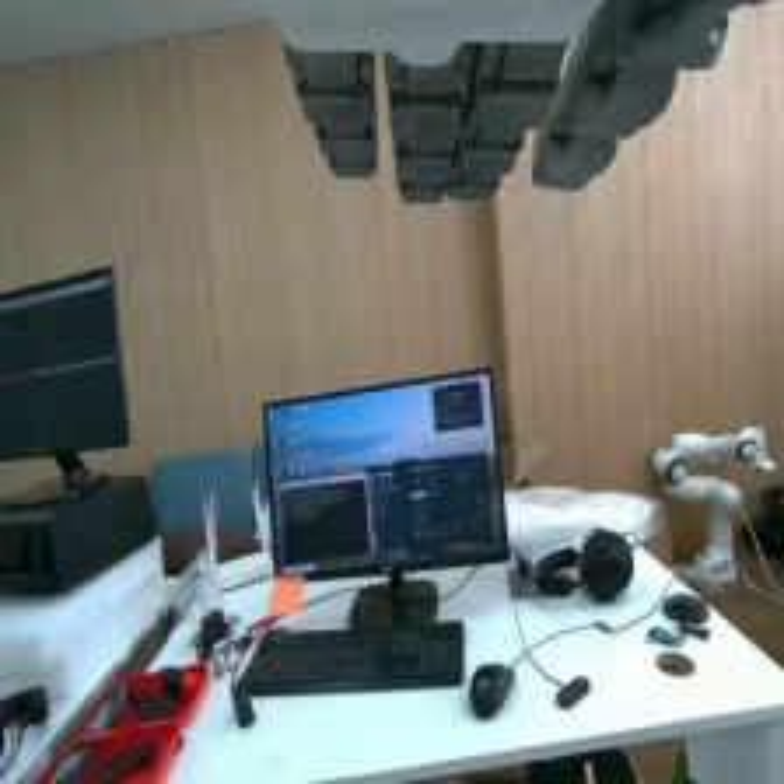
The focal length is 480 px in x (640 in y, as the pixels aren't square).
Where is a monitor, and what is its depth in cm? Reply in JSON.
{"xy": [61, 362], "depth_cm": 119.0}
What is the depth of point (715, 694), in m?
0.753
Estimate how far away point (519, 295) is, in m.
2.530
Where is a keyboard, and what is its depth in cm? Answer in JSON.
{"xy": [407, 656], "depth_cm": 92.9}
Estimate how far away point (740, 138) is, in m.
2.576
